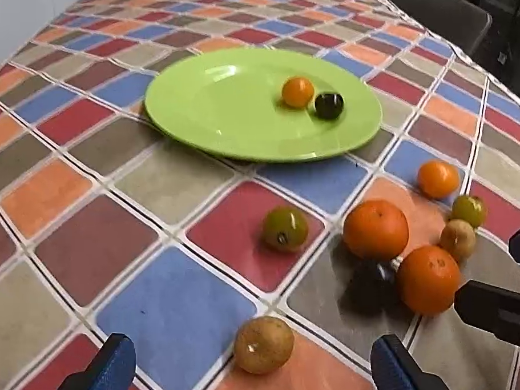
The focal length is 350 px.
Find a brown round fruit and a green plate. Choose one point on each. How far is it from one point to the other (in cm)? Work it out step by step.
Brown round fruit: at (264, 342), depth ≈ 15.2 cm
Green plate: at (217, 103), depth ≈ 31.0 cm
Gap across the image ≈ 18.0 cm
Depth gap = 31.0 - 15.2 = 15.8 cm
Total distance = √(gap across the image² + depth gap²) = √(18.0² + 15.8²) = 24.0 cm
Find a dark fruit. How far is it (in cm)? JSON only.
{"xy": [328, 105], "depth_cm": 28.8}
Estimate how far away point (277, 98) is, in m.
0.322
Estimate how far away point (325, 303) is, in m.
0.192
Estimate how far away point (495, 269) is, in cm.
21.2
